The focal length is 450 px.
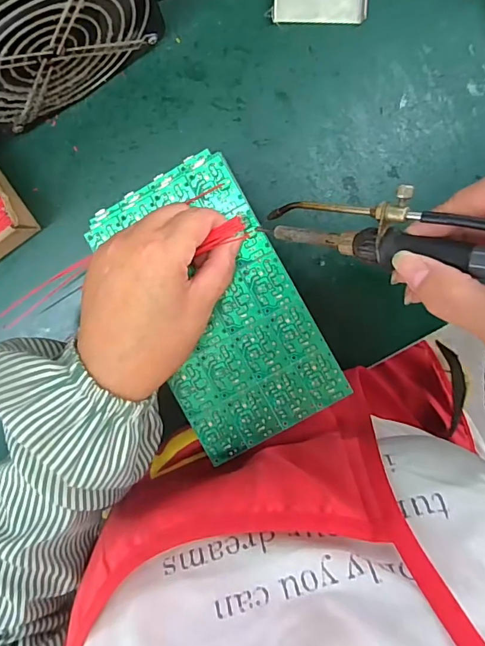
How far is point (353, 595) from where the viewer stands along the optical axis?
0.22m

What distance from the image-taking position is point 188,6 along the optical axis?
1.036 ft

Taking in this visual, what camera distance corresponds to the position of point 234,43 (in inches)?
12.69

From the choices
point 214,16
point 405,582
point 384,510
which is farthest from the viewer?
point 214,16

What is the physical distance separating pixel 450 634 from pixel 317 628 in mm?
53

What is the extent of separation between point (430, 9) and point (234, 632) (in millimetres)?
411

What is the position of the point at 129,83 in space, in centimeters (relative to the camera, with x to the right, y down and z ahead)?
(-9.0, -19.1, 32.8)

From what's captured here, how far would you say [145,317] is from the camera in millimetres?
222

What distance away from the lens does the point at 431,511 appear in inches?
9.44

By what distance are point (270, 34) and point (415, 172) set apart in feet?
0.51

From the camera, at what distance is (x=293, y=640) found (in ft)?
0.70

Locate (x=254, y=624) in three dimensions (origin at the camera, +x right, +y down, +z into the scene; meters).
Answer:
(0.004, 0.135, 0.225)

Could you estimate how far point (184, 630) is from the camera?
0.739 feet

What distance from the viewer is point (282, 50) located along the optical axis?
1.061 feet

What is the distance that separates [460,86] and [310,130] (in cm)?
11.5

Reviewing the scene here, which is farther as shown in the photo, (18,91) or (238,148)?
(238,148)

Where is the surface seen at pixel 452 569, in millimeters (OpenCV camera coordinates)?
(93, 108, 226)

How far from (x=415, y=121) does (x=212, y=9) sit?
0.585 ft

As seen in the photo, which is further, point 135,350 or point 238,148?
point 238,148

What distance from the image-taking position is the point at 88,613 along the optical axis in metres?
0.24

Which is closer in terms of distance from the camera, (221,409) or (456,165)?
(221,409)

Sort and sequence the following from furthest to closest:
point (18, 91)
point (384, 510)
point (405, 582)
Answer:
point (18, 91) → point (384, 510) → point (405, 582)

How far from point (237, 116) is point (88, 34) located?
0.400 feet
